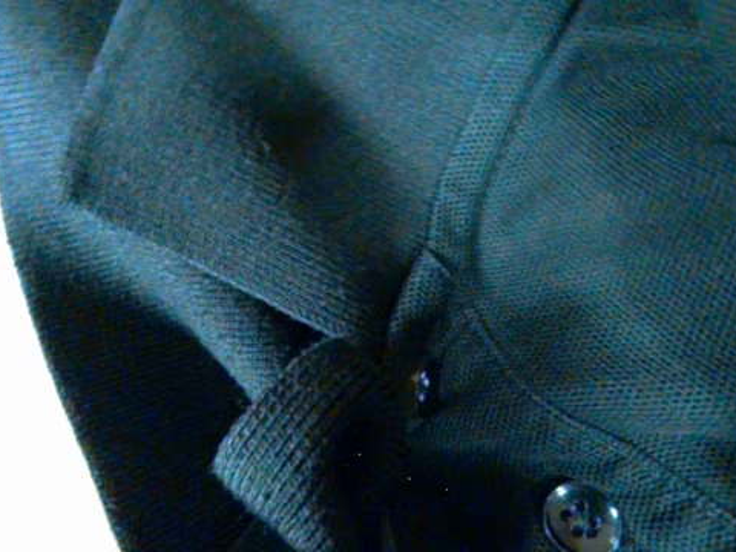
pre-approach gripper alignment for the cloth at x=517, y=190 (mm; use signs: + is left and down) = [-27, -50]
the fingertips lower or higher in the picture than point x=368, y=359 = lower
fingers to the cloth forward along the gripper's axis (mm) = 9
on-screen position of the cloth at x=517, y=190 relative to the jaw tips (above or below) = above
